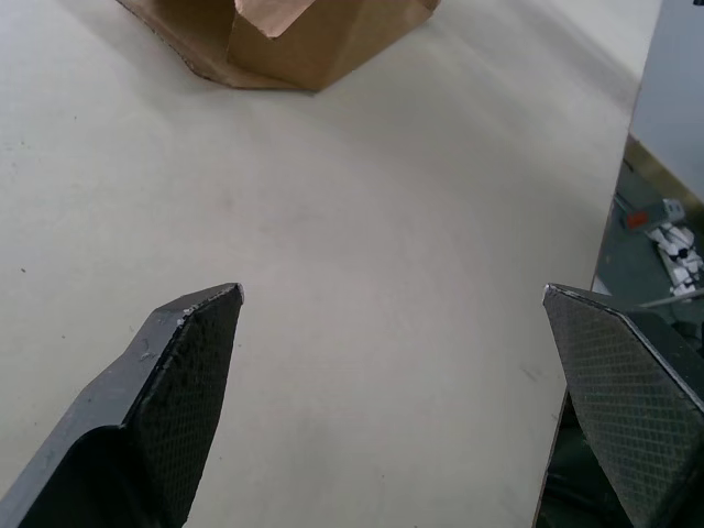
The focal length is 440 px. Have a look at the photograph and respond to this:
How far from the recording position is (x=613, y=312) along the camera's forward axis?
0.077 meters

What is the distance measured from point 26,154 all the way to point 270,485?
0.121 meters

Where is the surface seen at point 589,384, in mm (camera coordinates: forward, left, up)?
(83, -45, -23)

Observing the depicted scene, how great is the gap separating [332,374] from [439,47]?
8.85 inches

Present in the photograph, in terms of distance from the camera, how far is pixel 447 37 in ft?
0.921

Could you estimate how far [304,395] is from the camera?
12.9 cm

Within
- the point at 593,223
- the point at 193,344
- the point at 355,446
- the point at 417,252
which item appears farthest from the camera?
the point at 593,223

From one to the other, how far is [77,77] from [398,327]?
5.62 inches

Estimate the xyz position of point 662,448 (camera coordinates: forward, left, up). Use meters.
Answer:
(0.062, -0.044, -0.026)

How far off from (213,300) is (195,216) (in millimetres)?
66

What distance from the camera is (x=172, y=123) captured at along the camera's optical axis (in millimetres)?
156

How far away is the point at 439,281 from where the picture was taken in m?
0.176

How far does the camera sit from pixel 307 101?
0.193 m

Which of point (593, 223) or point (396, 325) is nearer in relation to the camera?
point (396, 325)

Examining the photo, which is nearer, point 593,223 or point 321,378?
point 321,378

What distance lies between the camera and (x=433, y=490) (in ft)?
0.431

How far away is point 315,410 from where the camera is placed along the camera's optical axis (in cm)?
12.8

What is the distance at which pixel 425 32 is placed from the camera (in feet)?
0.895

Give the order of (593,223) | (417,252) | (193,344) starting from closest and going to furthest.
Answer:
1. (193,344)
2. (417,252)
3. (593,223)

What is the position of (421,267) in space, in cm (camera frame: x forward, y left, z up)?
(17.5, -2.8, -0.1)

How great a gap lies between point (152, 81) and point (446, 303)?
5.51 inches

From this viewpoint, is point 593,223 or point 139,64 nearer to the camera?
point 139,64

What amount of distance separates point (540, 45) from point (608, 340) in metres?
0.335
